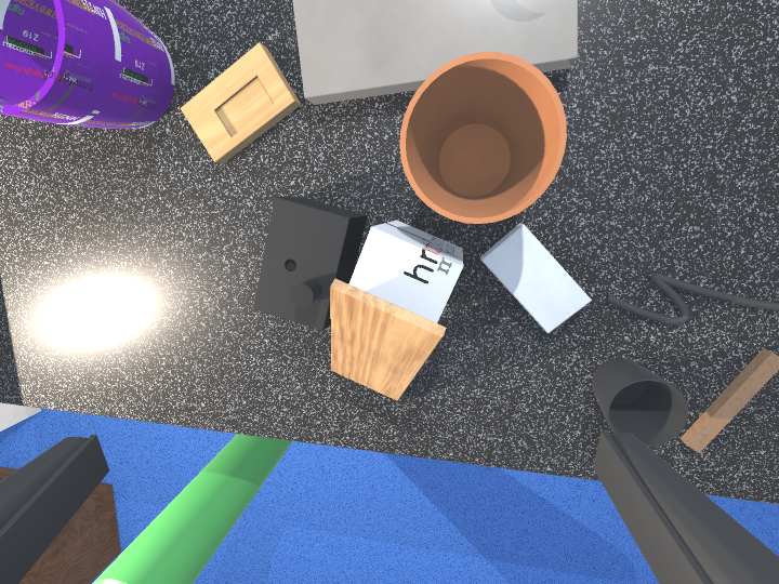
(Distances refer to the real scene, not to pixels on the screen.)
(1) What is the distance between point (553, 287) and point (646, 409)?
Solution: 117 mm
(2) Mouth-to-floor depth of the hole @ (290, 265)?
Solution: 3 mm
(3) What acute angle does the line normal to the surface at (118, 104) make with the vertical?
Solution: 86 degrees
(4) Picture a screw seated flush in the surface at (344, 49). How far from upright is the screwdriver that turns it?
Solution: 0 degrees
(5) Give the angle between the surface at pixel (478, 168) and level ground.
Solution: 0 degrees
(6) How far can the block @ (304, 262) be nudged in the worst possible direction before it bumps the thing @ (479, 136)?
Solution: 55 mm
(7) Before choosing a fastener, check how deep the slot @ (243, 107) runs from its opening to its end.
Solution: 3 mm
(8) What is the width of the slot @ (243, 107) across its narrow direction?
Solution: 24 mm
